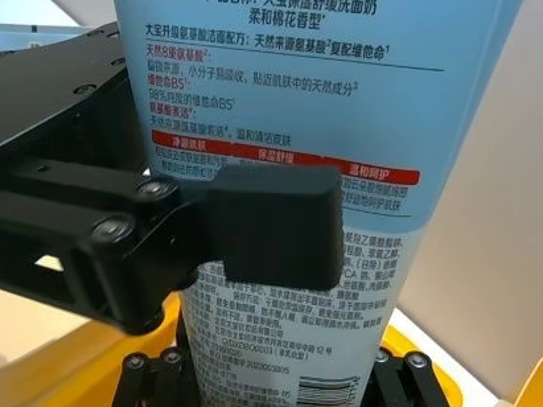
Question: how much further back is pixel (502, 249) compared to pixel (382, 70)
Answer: 30.8 centimeters

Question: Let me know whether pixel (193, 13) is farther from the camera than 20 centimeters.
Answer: No

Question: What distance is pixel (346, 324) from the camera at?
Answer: 10.9 centimeters

